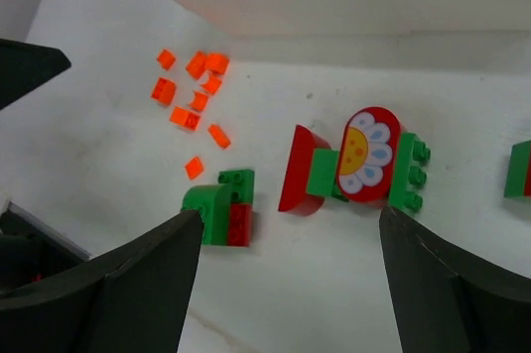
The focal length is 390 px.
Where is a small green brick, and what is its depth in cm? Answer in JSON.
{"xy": [521, 152], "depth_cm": 21.1}
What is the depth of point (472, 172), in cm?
24.6
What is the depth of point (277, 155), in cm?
32.0
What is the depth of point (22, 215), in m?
0.486
